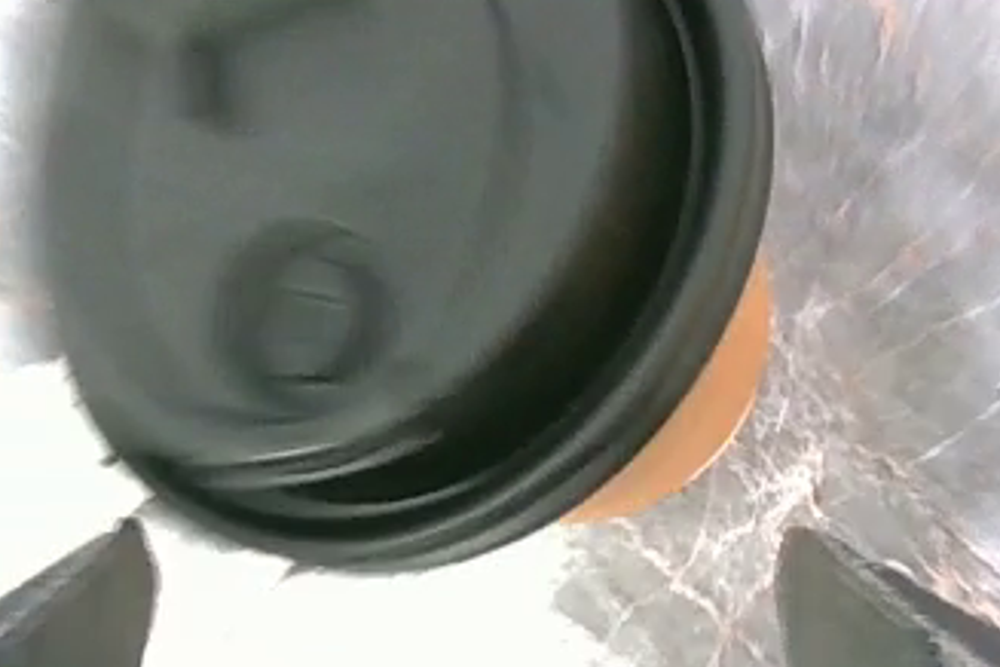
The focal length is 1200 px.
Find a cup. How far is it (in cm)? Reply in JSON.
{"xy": [408, 163], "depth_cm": 11.4}
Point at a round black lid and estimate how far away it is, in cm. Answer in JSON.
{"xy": [340, 136], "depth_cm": 11.8}
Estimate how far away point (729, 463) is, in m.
0.202
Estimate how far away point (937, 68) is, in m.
0.201
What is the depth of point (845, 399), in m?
0.197
